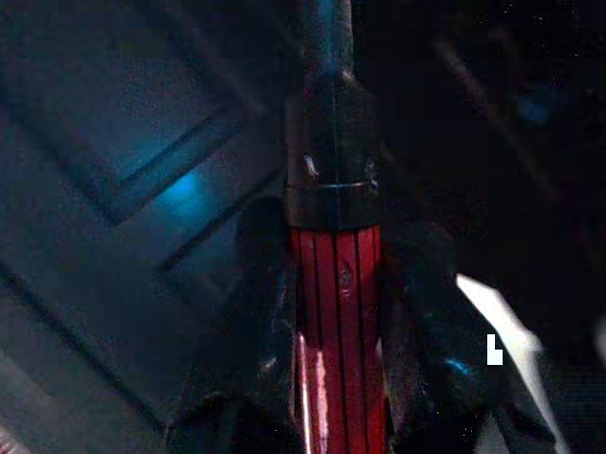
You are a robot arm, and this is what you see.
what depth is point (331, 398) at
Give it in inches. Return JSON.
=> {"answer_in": 3.7}
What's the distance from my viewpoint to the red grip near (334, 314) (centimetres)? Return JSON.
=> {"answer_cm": 8.8}
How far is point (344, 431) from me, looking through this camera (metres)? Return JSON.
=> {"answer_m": 0.094}
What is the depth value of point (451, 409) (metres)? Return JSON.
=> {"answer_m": 0.057}
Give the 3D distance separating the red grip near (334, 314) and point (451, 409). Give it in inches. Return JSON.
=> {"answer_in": 1.4}
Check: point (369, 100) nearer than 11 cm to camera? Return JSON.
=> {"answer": true}
